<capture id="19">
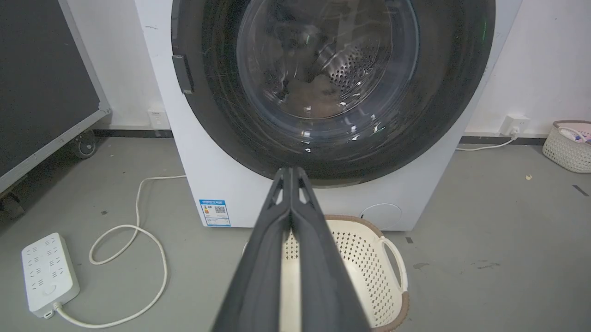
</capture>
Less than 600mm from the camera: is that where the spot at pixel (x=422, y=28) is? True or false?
true
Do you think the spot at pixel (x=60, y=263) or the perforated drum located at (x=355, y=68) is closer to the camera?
the perforated drum located at (x=355, y=68)
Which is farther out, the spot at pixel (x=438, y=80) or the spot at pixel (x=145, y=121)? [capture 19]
the spot at pixel (x=145, y=121)
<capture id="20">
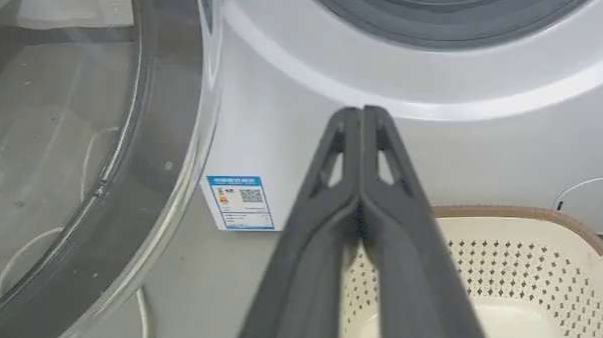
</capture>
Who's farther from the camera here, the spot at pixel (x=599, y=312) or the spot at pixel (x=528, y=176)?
the spot at pixel (x=528, y=176)
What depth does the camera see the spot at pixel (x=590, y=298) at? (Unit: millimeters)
~474mm
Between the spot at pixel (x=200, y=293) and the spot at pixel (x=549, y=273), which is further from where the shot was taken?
the spot at pixel (x=200, y=293)
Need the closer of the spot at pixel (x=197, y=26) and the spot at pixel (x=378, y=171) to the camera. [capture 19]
the spot at pixel (x=197, y=26)
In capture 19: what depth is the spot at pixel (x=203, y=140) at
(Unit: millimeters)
~473mm
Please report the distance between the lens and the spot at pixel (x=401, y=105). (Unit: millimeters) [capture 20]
~503mm
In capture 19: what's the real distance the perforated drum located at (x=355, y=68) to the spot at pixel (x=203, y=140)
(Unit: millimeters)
~338mm
